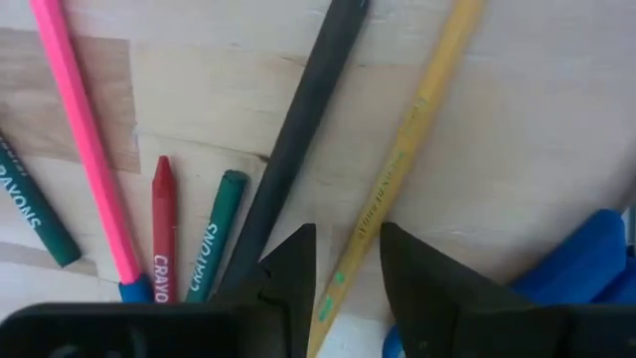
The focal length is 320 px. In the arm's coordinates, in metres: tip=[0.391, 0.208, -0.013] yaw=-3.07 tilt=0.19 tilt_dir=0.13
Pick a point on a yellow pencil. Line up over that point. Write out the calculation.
Yellow pencil: pixel (397, 173)
Where the gripper would land: (350, 233)
Gap right in the picture ≈ 0.014 m
Gap up in the picture ≈ 0.023 m
Picture right, in the arm's axes = (cos(yaw), sin(yaw)) = (cos(-3.07), sin(-3.07)) = (-0.997, -0.072)
Picture up, in the arm's axes = (-sin(yaw), cos(yaw)) = (0.072, -0.997)
Move = gap right × picture right + gap up × picture up = 0.014 × (-0.997, -0.072) + 0.023 × (0.072, -0.997) = (-0.012, -0.024) m
Goal = tip + move = (0.391, 0.208) + (-0.012, -0.024) = (0.379, 0.184) m
Distance to move = √((-0.012)² + (-0.024)²) = 0.027 m
Already lined up (within 0.02 m)? 0.027 ≥ 0.02, so no
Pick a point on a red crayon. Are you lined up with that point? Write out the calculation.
Red crayon: pixel (164, 239)
Where the gripper would land: (350, 233)
Gap right in the picture ≈ -0.069 m
Gap up in the picture ≈ -0.007 m
Picture right, in the arm's axes = (cos(yaw), sin(yaw)) = (cos(-3.07), sin(-3.07)) = (-0.997, -0.072)
Picture up, in the arm's axes = (-sin(yaw), cos(yaw)) = (0.072, -0.997)
Move = gap right × picture right + gap up × picture up = -0.069 × (-0.997, -0.072) + (-0.007) × (0.072, -0.997) = (0.068, 0.012) m
Goal = tip + move = (0.391, 0.208) + (0.068, 0.012) = (0.459, 0.220) m
Distance to move = √(0.068² + 0.012²) = 0.069 m
Lined up (within 0.02 m)? 0.069 ≥ 0.02, so no
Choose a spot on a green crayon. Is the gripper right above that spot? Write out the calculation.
Green crayon: pixel (211, 258)
Where the gripper would land: (350, 233)
Gap right in the picture ≈ -0.049 m
Gap up in the picture ≈ -0.012 m
Picture right, in the arm's axes = (cos(yaw), sin(yaw)) = (cos(-3.07), sin(-3.07)) = (-0.997, -0.072)
Picture up, in the arm's axes = (-sin(yaw), cos(yaw)) = (0.072, -0.997)
Move = gap right × picture right + gap up × picture up = -0.049 × (-0.997, -0.072) + (-0.012) × (0.072, -0.997) = (0.048, 0.015) m
Goal = tip + move = (0.391, 0.208) + (0.048, 0.015) = (0.439, 0.223) m
Distance to move = √(0.048² + 0.015²) = 0.050 m
Lined up (within 0.02 m)? 0.050 ≥ 0.02, so no
